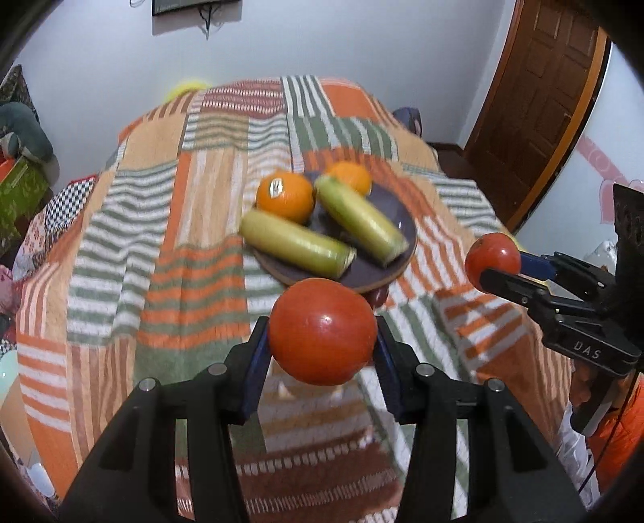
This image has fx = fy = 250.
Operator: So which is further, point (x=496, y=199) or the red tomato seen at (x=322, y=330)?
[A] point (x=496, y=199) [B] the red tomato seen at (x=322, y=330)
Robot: A
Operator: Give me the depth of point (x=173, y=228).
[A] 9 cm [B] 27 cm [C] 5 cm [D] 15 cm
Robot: B
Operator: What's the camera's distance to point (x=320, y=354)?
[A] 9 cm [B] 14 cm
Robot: A
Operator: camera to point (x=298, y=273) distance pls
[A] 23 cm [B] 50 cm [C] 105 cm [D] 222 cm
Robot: A
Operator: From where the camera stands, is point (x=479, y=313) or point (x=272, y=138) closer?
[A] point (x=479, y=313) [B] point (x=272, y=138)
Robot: A
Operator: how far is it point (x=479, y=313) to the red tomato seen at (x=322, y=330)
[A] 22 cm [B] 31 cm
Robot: A
